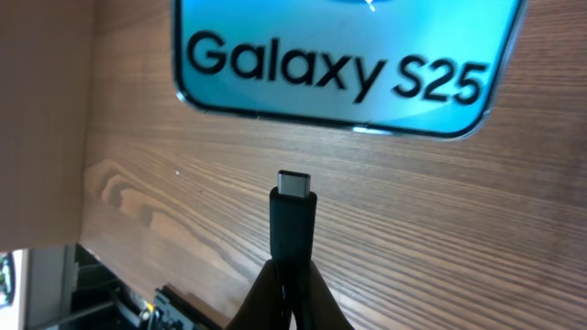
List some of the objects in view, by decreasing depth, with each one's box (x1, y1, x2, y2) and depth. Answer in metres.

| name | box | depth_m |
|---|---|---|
| black plastic part | [270, 187, 317, 268] | 0.082 |
| blue rectangular sign | [173, 0, 526, 138] | 0.058 |

